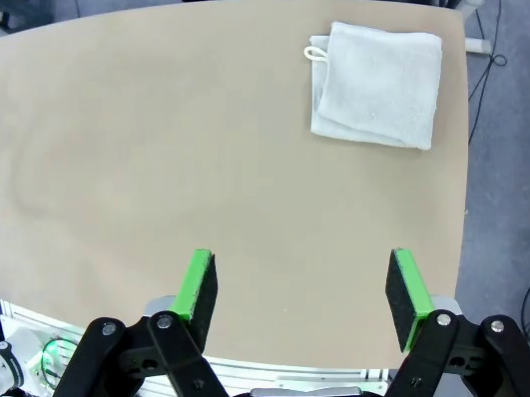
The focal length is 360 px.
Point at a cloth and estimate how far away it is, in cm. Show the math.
Position in the image: (374, 89)
Edges: (312, 77), (437, 93)
Apparent size = sqrt((437 - 312)^2 + (93 - 77)^2) = 126 px
Actual size: about 18.7 cm
Distance = focal length * actual size / apparent size = 360 * 18.7 / 126 = 53.4 cm
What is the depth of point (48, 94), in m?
0.576
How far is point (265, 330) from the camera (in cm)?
54.9
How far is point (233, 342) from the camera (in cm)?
55.4
